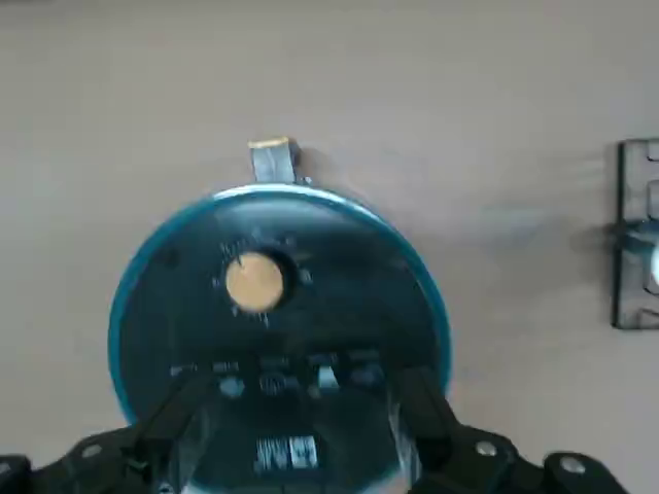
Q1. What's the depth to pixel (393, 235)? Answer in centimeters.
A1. about 22.6 centimeters

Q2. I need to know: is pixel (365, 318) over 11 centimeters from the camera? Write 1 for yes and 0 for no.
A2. 1

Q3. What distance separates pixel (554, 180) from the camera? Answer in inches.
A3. about 18.5 inches

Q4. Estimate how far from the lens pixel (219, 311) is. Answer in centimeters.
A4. about 23.3 centimeters

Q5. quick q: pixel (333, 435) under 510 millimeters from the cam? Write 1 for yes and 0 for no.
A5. 1

